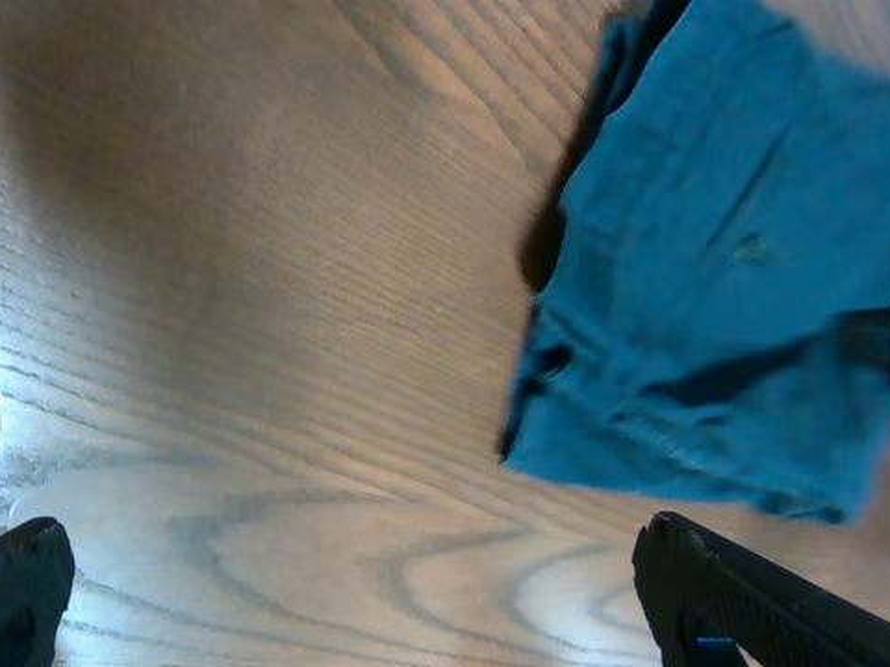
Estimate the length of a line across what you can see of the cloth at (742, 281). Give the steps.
Physical size ≈ 31.7 cm
Opposite edges: (686, 498), (807, 38)
Size in the image = √((807 - 686)² + (498 - 38)²) = 476 px
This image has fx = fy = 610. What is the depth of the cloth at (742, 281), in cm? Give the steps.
Depth = focal length · physical size / size in the image = 610 · 31.7 / 476 = 40.6 cm
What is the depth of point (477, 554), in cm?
35.1
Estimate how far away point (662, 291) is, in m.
0.37
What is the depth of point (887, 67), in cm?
43.3
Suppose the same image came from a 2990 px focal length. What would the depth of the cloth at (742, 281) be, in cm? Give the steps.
Depth = focal length · physical size / size in the image = 2990 · 31.7 / 476 = 199.1 cm
